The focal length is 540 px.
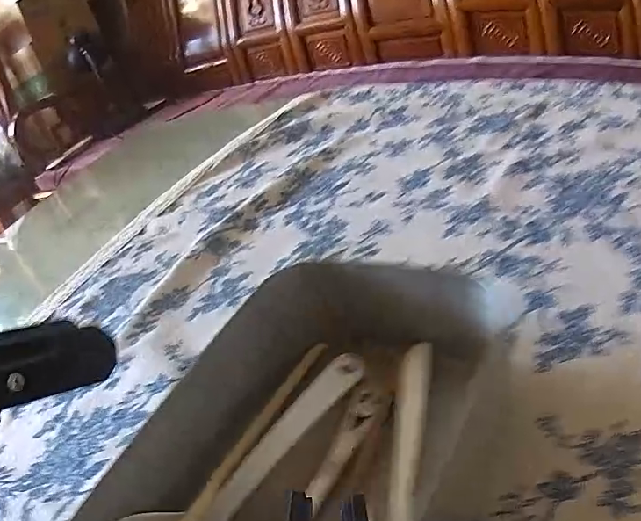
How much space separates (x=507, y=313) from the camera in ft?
0.915

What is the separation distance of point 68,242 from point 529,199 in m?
0.496

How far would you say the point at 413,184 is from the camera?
1.436 ft

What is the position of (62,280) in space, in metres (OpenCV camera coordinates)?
(-0.257, 0.011, 0.501)

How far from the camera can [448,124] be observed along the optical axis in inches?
21.14

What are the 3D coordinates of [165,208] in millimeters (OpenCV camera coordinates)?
(-163, -59, 561)

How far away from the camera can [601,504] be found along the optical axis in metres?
0.172

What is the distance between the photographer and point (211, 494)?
0.675ft

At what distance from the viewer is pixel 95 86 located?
67.40 inches

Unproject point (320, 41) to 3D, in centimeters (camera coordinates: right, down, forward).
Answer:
(-0.2, -62.8, 145.6)

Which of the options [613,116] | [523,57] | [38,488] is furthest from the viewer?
[523,57]

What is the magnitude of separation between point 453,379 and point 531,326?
0.056m

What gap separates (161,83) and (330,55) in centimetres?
72.8

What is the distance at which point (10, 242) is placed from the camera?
700 millimetres

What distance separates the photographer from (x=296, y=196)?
0.482m

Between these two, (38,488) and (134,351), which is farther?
(134,351)

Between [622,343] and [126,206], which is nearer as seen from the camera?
[622,343]

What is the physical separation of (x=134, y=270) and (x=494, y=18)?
3.562 ft

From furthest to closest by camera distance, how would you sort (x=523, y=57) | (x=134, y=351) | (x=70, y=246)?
(x=523, y=57) > (x=70, y=246) > (x=134, y=351)

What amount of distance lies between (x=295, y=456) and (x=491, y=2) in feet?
4.079

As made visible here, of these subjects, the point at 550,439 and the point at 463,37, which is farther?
the point at 463,37

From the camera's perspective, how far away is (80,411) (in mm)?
315

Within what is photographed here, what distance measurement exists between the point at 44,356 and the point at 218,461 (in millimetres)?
123
